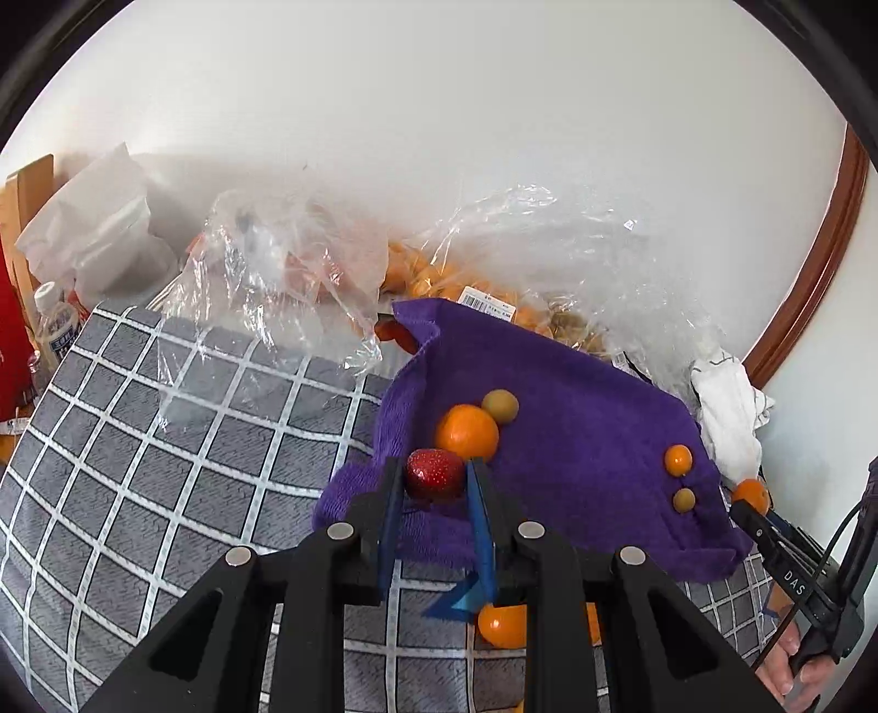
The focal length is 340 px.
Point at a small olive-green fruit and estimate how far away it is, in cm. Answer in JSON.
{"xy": [501, 406], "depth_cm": 24.3}
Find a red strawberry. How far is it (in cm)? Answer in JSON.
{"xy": [434, 474], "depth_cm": 11.1}
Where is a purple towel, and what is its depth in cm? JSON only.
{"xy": [577, 439], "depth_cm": 27.2}
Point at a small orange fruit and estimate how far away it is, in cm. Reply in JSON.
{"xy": [679, 460], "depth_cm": 27.0}
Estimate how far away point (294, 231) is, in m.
0.245
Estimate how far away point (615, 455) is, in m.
0.273
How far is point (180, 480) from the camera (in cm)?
14.7
